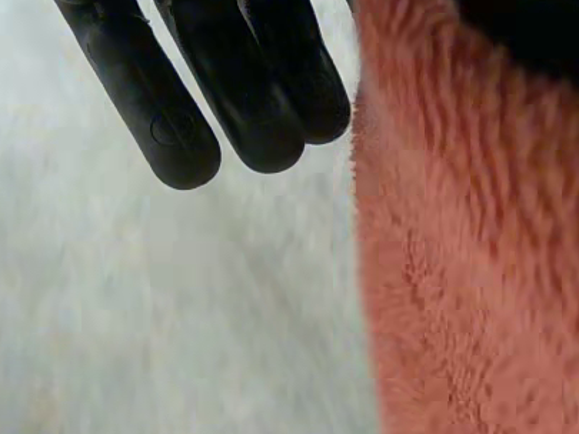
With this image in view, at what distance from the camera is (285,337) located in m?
0.68

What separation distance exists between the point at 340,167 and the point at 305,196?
64mm

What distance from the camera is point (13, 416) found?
61.3 centimetres

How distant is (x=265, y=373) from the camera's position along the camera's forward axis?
66.8 centimetres

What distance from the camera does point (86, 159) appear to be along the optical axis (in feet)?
2.25

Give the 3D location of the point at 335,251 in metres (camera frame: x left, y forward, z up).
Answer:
(-0.059, 0.717, -0.044)

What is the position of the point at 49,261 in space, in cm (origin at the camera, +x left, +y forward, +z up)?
(26.7, 65.3, -4.9)

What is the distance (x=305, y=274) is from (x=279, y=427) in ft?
0.58

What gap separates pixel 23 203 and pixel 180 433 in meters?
0.31

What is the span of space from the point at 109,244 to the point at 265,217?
0.18m

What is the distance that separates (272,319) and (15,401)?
0.921ft

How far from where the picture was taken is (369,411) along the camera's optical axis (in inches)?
26.74

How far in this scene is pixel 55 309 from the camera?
2.110ft

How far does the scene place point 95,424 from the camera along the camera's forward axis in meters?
0.62

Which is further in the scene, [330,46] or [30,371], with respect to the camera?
[330,46]

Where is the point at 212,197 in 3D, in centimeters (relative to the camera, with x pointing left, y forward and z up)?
(9.4, 70.4, 2.5)

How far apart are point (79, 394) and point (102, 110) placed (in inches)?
12.96

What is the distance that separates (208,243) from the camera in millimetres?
690

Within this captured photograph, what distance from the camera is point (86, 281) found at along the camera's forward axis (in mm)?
656

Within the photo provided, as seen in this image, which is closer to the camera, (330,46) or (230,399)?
(230,399)
